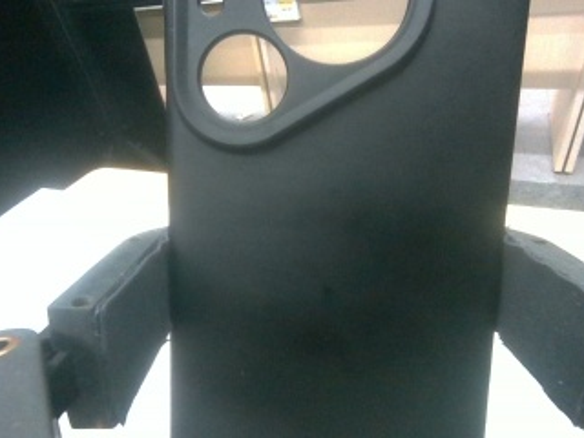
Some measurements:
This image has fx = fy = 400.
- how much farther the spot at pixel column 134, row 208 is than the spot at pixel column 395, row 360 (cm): 42
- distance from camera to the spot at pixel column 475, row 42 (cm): 7
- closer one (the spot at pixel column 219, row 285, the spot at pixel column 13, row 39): spot at pixel column 219, row 285
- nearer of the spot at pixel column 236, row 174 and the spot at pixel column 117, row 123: spot at pixel column 236, row 174
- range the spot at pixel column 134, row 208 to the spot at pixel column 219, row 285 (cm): 46
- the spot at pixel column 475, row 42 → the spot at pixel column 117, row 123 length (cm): 162
